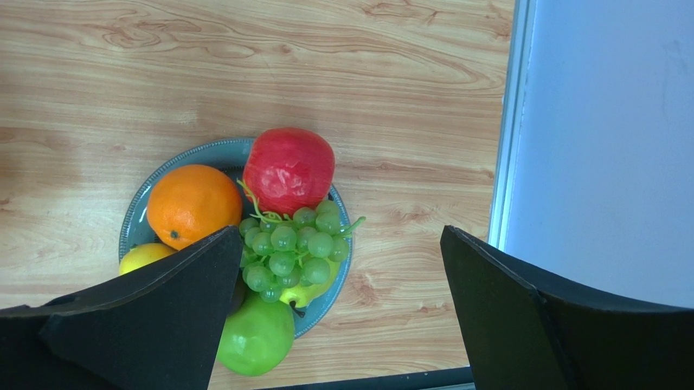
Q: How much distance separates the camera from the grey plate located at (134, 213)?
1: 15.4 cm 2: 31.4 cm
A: 2
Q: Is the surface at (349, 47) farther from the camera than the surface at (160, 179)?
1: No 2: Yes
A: 2
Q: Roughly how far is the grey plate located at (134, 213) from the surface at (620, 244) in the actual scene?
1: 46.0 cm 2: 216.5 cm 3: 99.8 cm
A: 1
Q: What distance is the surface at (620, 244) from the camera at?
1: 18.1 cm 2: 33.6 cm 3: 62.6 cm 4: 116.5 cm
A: 2
